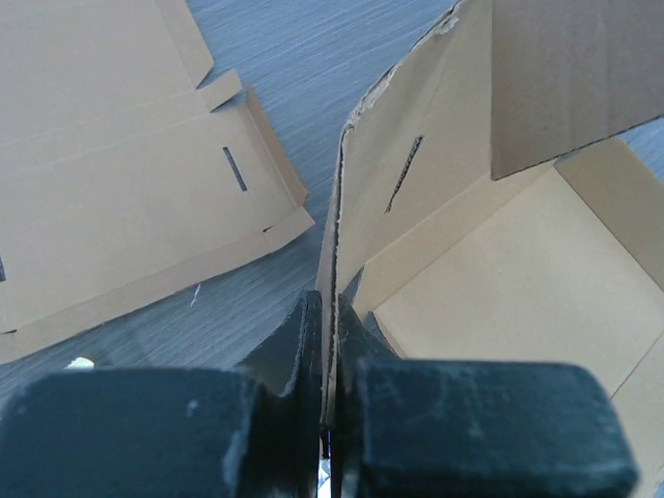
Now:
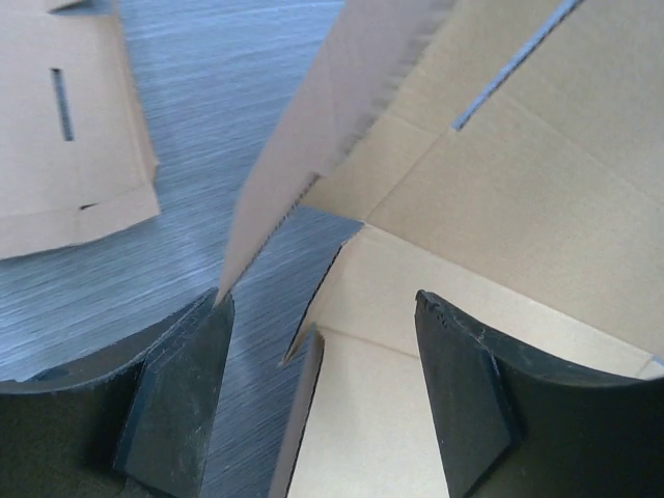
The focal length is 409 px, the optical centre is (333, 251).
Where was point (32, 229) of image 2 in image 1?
[241, 249]
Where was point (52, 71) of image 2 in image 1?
[223, 149]
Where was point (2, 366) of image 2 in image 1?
[244, 334]
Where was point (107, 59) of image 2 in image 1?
[251, 132]
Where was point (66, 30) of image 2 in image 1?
[223, 121]
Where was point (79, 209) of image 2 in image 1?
[263, 232]
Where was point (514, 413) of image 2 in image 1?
on the gripper
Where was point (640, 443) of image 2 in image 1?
on the gripper
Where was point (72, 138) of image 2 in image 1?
[246, 189]
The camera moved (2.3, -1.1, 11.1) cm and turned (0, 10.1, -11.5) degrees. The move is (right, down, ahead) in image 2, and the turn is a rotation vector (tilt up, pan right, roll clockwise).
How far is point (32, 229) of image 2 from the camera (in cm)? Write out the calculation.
In image 1: (241, 249)
Lens distortion: small
With the camera's turn undone = (241, 249) rotated by (0, -10.1, 11.5) degrees = (164, 222)
Disparity in x = 164 - 32 = 132 px
Pixels from centre = 164 - 333 = -169 px
Depth = (focal length * move right - pixels from centre * move ahead) / disparity = (409 * 2.3 - (-169) * 11.1) / 132 = (940.7 - (-1875.9)) / 132 = 2816.6 / 132 = 21.3 cm
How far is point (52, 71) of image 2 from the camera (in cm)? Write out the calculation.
In image 1: (223, 149)
Lens distortion: small
With the camera's turn undone = (223, 149) rotated by (0, -10.1, 11.5) degrees = (166, 114)
Disparity in x = 166 - 52 = 114 px
Pixels from centre = 166 - 333 = -167 px
Depth = (focal length * move right - pixels from centre * move ahead) / disparity = (409 * 2.3 - (-167) * 11.1) / 114 = (940.7 - (-1853.7)) / 114 = 2794.4 / 114 = 24.5 cm
